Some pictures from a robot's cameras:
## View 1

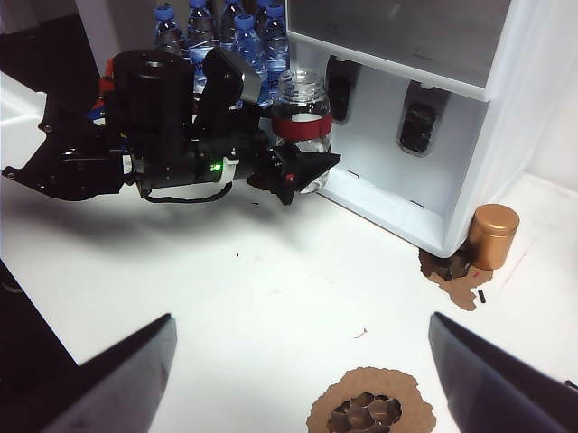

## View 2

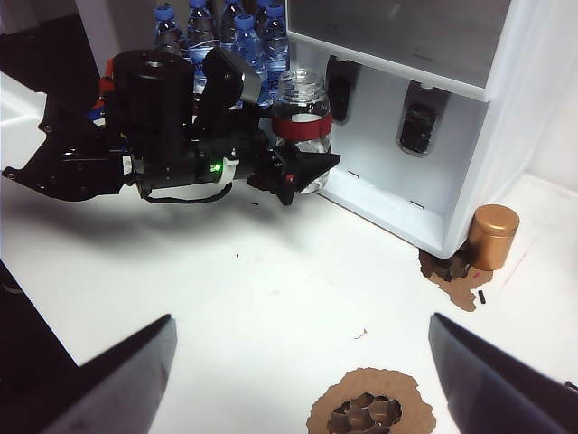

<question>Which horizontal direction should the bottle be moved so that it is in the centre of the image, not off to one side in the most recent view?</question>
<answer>Right.</answer>
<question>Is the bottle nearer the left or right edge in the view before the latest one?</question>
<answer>Left.</answer>
